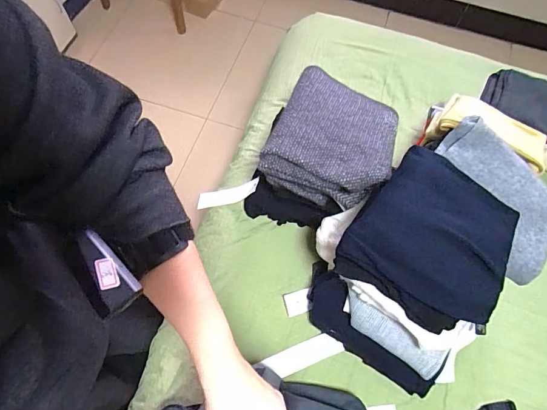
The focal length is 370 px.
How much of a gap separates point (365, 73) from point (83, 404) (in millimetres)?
961

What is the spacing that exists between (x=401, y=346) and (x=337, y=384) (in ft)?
0.574

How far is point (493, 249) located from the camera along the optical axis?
1.802ft

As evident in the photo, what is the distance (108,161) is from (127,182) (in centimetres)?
2.3

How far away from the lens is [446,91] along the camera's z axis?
3.335 ft

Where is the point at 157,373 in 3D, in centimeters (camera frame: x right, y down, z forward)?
(-22.9, 33.3, 72.7)

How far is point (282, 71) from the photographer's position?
3.396 feet

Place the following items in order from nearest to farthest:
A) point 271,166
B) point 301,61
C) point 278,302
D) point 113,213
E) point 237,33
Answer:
point 113,213 → point 271,166 → point 278,302 → point 301,61 → point 237,33

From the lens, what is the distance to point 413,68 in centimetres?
102.5

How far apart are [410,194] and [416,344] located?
265 mm

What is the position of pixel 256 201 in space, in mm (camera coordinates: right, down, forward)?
(-38, -7, 808)

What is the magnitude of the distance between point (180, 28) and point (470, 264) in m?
1.507

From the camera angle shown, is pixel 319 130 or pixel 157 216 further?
pixel 319 130

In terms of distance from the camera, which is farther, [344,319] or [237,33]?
[237,33]

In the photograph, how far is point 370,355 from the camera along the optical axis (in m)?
0.712

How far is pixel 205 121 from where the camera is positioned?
4.595ft

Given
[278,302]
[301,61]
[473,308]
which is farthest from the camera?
[301,61]

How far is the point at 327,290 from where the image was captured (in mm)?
728

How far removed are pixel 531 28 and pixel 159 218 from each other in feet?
5.923

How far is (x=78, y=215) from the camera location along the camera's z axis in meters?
0.289

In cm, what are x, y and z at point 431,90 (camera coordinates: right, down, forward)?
(44.2, -32.1, 102.7)

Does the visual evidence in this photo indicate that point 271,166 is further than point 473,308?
Yes

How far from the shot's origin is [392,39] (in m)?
1.054
